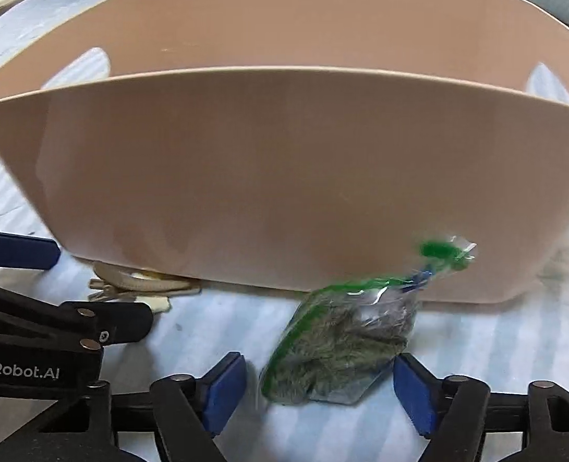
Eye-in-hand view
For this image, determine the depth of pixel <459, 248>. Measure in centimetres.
~13.1 cm

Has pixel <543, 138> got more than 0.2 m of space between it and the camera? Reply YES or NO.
NO

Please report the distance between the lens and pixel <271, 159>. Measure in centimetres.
~11.5 cm

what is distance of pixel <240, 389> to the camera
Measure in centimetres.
~12.2 cm

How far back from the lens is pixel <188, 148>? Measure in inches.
~4.6 in

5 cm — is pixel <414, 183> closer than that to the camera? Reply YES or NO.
NO

